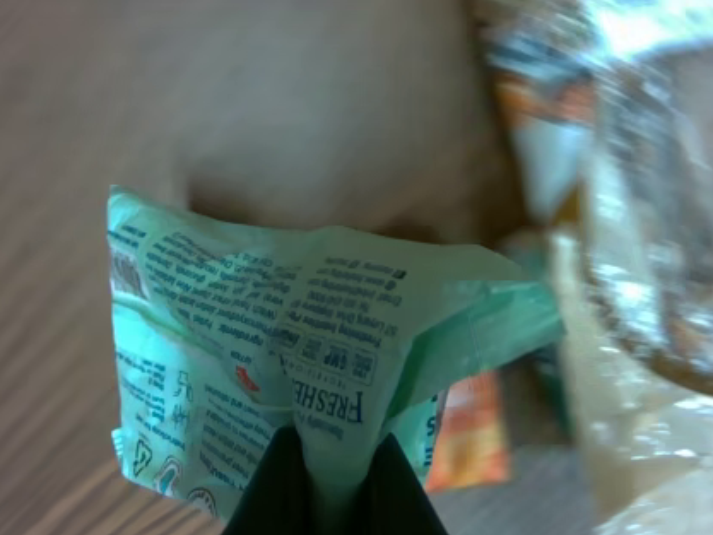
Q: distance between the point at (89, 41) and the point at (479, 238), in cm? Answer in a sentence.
I get 14.9 cm.
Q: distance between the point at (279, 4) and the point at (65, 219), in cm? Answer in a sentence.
I get 10.6 cm.
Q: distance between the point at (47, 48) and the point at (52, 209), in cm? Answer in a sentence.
I get 5.4 cm.
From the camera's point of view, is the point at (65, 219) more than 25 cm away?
No.
